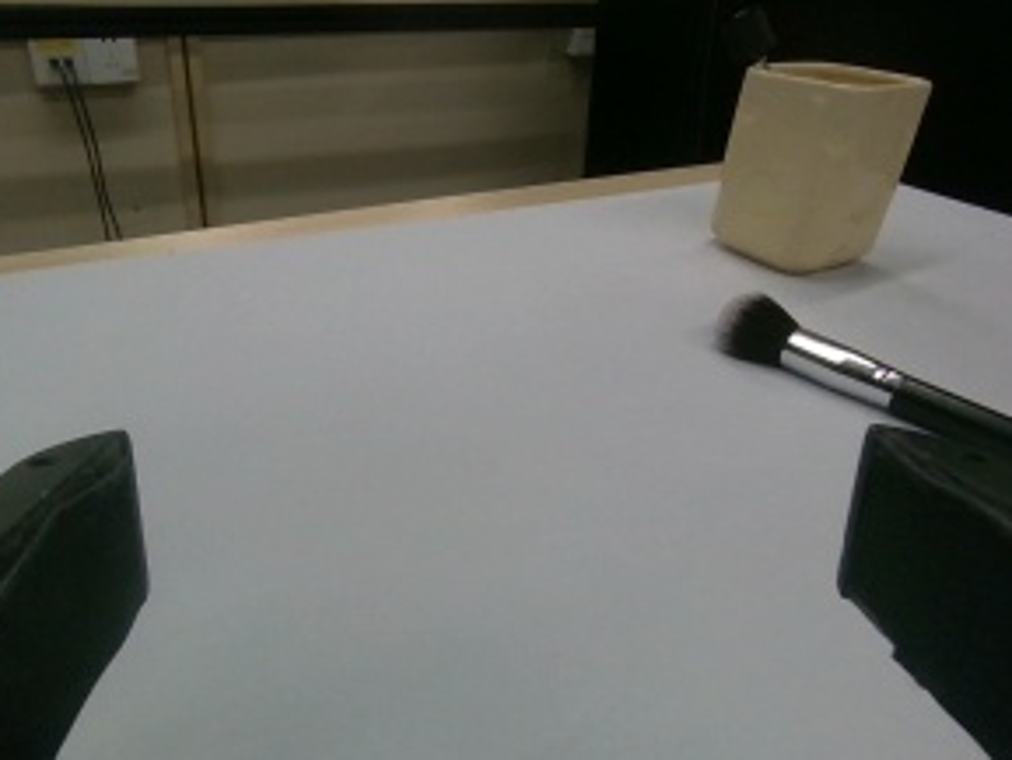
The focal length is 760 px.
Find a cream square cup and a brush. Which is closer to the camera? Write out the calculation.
Cream square cup: pixel (828, 120), depth ≈ 41.4 cm
Brush: pixel (758, 334), depth ≈ 36.0 cm
Comparison: 36.0 < 41.4
Answer: brush
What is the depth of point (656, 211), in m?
0.556
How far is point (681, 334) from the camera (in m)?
0.390
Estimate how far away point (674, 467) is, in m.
0.294
